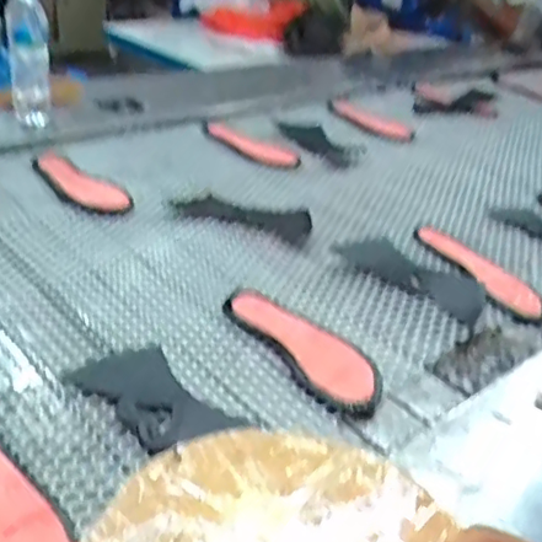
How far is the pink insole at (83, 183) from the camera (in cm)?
103.8
